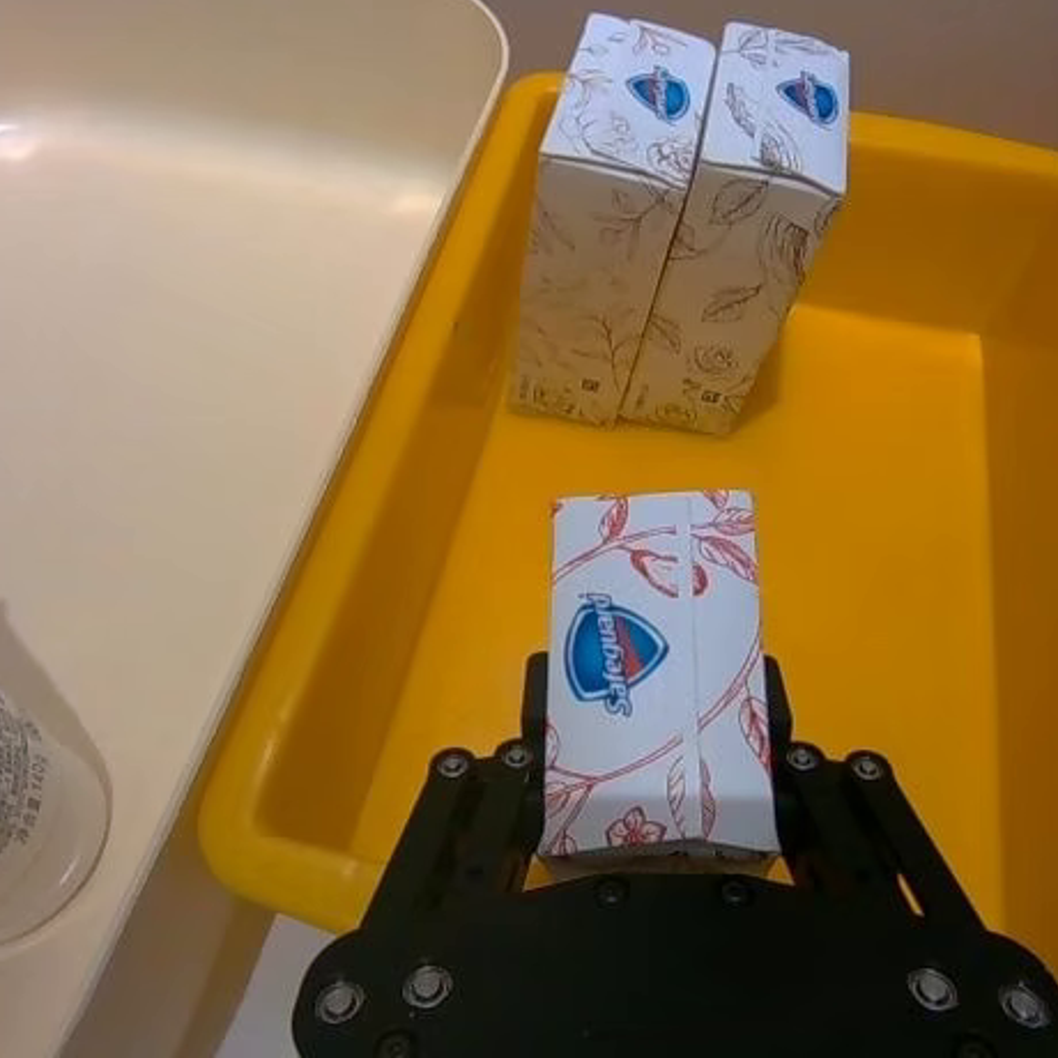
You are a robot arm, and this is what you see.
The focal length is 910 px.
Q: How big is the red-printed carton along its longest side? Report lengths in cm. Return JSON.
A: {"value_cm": 5.8}
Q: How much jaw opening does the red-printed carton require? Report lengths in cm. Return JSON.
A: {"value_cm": 3.4}
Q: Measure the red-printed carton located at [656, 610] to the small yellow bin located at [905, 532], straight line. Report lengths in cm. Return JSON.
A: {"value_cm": 15.4}
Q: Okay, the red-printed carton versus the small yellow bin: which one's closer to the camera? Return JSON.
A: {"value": "red-printed carton"}
